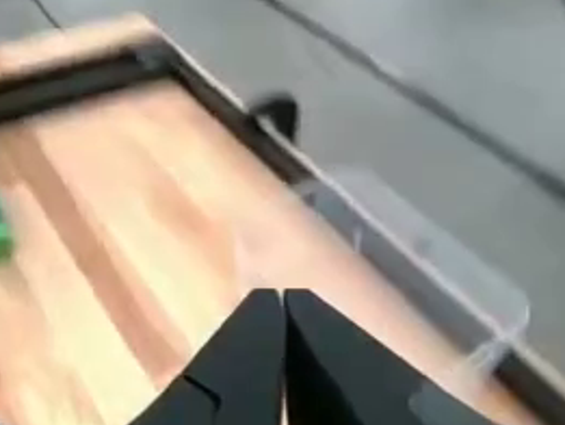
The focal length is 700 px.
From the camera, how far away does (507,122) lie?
8.456 feet

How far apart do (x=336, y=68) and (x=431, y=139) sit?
56.4cm

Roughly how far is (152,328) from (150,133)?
27.9 centimetres

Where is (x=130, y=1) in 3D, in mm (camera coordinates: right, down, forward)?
(-702, -973, 3168)

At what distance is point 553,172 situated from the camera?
2.35 meters

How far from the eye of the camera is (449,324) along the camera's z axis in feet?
1.90

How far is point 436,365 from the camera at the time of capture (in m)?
0.56

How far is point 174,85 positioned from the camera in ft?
2.78

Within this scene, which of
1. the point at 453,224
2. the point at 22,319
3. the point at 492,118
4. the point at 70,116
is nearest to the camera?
the point at 22,319

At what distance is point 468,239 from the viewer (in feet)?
6.76

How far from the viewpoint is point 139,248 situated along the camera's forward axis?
629mm

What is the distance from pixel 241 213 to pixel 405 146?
1.81 meters

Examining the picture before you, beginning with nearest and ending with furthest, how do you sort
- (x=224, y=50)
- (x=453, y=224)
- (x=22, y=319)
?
(x=22, y=319), (x=453, y=224), (x=224, y=50)

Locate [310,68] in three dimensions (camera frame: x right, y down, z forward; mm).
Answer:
(105, -571, 2801)

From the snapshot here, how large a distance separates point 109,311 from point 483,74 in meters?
2.53

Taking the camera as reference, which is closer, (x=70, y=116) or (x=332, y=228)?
(x=332, y=228)

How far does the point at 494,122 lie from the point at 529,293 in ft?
2.81

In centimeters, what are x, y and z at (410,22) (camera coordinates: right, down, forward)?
(55.8, -84.0, 316.1)

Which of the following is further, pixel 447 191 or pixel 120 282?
pixel 447 191

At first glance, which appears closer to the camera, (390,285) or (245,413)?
(245,413)

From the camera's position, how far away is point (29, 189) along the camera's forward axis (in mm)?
678

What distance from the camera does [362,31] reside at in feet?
10.02

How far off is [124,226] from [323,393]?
590 millimetres
